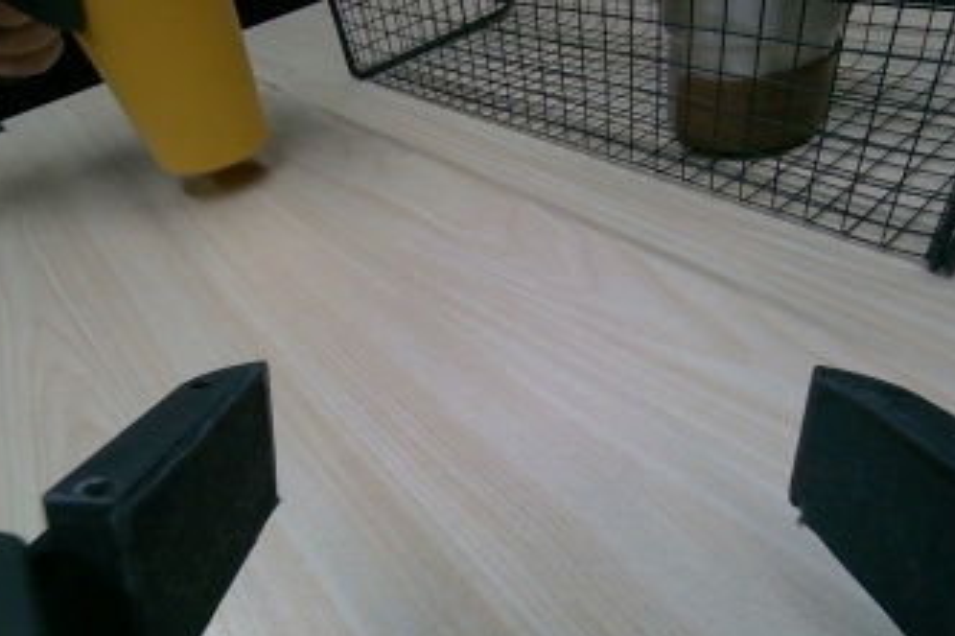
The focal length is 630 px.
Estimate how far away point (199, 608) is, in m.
0.069
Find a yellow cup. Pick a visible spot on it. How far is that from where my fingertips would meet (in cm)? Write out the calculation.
Where the fingertips would meet: at (520, 381), depth ≈ 11.2 cm
Yellow cup: at (165, 50), depth ≈ 26.9 cm
Ahead = object depth − fingertip depth = 26.9 − 11.2 = 15.7 cm
Right of the fingertips ≈ -14.1 cm
Down from the fingertips ≈ -13.4 cm
Total distance = √(ahead² + right² + down²) = √(15.7² + (-14.1)² + (-13.4)²) = 25.0 cm
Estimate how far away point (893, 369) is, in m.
0.172
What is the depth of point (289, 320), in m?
0.239
